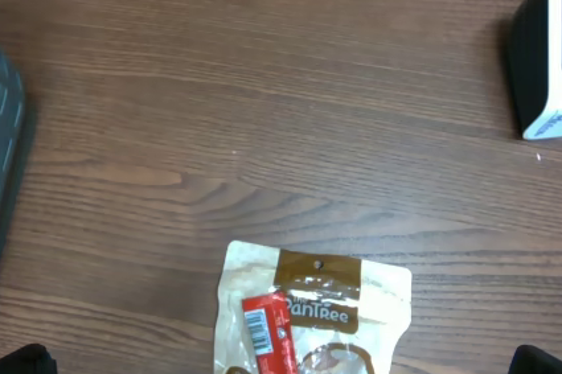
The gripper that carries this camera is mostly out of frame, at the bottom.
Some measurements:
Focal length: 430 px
With respect to the fingers, the snack bag at (x=348, y=294) is located on the right.
In the pointing direction, the distance still to close between the jaws and the snack bag at (x=348, y=294) is 8.3in.
